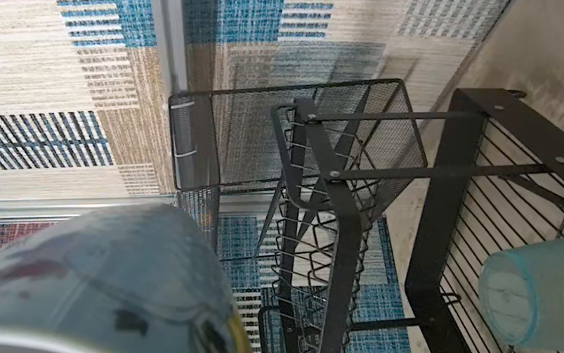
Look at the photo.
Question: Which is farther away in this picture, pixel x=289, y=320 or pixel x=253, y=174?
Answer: pixel x=253, y=174

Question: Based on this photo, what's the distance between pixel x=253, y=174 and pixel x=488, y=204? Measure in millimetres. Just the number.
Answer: 420

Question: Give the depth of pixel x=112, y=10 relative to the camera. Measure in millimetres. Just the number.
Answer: 518

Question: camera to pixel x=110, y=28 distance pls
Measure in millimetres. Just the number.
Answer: 538

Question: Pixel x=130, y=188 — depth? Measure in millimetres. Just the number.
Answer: 887

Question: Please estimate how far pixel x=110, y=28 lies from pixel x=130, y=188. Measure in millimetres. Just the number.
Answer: 404

